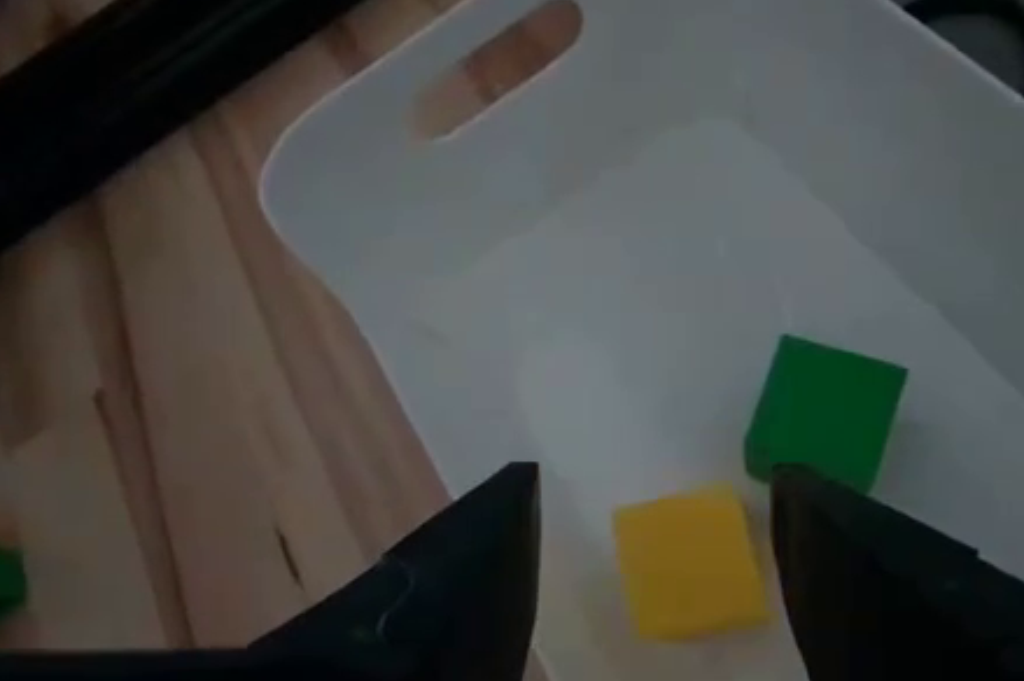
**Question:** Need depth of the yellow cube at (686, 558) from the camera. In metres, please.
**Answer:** 0.171 metres

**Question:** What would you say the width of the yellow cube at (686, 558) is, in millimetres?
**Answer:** 31 millimetres

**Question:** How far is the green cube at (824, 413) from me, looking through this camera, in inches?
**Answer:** 6.8 inches

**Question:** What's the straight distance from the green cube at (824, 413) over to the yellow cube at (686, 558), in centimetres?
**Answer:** 4.6 centimetres

